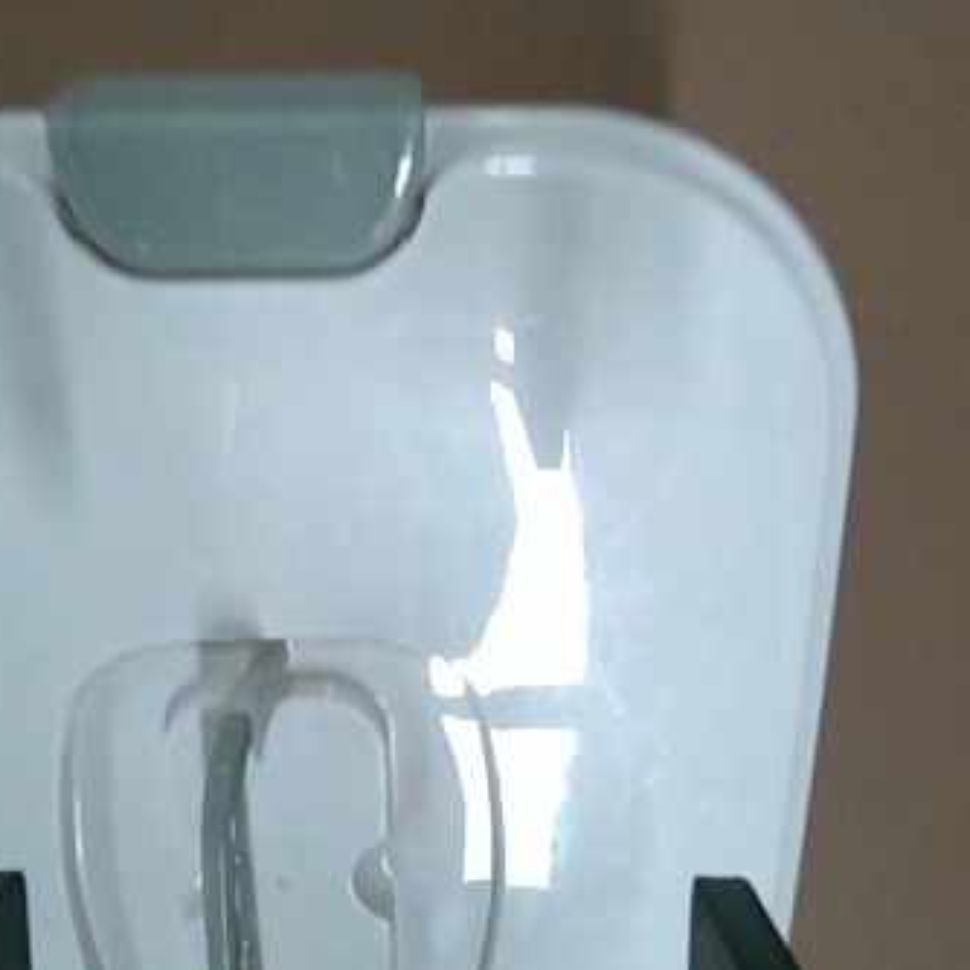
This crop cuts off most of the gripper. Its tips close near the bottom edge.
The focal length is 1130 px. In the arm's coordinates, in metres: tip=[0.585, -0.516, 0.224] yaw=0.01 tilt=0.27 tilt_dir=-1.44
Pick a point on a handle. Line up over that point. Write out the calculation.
Handle: at (230, 924)
Spot straight below the gripper: (367, 685)
Error right in the image ≈ -0.029 m
Error up in the image ≈ -0.043 m
Image right, in the arm's axes = (cos(yaw), sin(yaw)) = (cos(0.01), sin(0.01)) = (1.000, 0.010)
Image up, in the arm's axes = (-sin(yaw), cos(yaw)) = (-0.010, 1.000)
Move = error right * image right + error up * image up = -0.029 * (1.000, 0.010) + (-0.043) * (-0.010, 1.000) = (-0.029, -0.043) m
Target = tip + move = (0.585, -0.516) + (-0.029, -0.043) = (0.556, -0.559) m
Distance to move = sqrt((-0.029)^2 + (-0.043)^2) = 0.052 m
Lined up already (within 0.02 m)? 0.052 >= 0.02, so no
